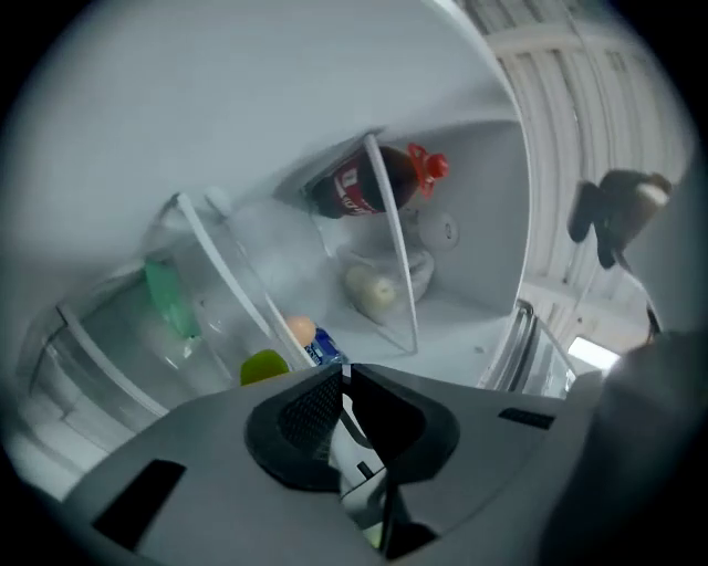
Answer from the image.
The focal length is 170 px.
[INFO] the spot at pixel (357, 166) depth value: 211 mm
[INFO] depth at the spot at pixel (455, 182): 277 mm
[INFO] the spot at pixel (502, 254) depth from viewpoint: 279 mm
